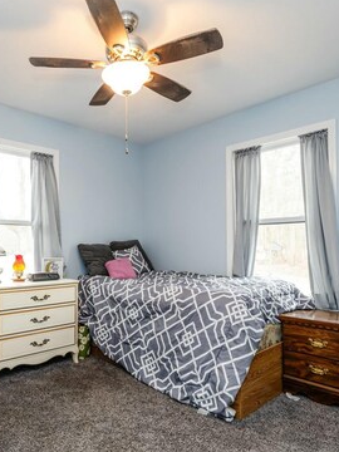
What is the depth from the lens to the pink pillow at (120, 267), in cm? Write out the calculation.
Edge pixels: (105, 268), (133, 268)
Actual size across the line of sight ≈ 29.8 cm
Size in pixels = 133 − 105 = 28 px
Focal length ≈ 330 px
Distance = focal length × actual size / size in pixels = 330 × 29.8 / 28 = 351.2 cm
